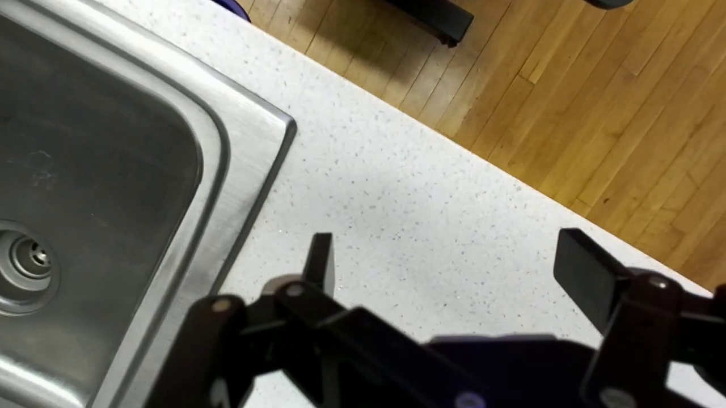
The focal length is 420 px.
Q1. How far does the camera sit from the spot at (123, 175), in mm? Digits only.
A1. 429

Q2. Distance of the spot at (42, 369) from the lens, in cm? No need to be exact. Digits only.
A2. 48

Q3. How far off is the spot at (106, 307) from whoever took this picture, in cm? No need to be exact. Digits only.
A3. 46

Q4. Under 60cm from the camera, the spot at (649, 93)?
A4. no

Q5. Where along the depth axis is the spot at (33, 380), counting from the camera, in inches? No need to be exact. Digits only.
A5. 19

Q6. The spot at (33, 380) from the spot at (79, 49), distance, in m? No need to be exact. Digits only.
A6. 0.39

